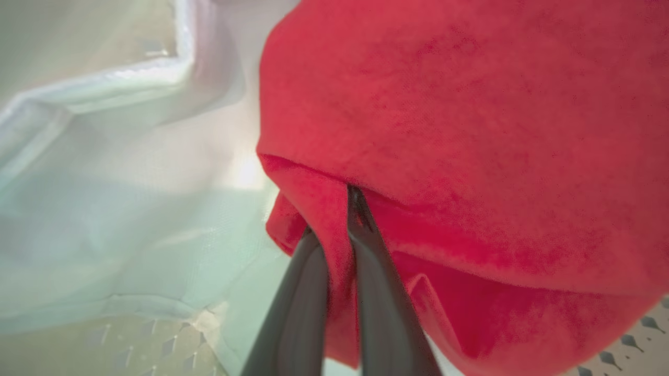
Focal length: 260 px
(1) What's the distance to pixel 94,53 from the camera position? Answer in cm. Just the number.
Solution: 16.3
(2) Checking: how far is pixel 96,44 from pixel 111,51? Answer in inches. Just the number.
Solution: 0.5
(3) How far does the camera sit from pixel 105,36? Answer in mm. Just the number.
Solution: 161
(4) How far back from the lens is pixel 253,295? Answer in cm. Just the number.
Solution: 13.6
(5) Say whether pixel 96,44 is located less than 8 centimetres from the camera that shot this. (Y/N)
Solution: N.
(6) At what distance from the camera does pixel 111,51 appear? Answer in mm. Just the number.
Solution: 162
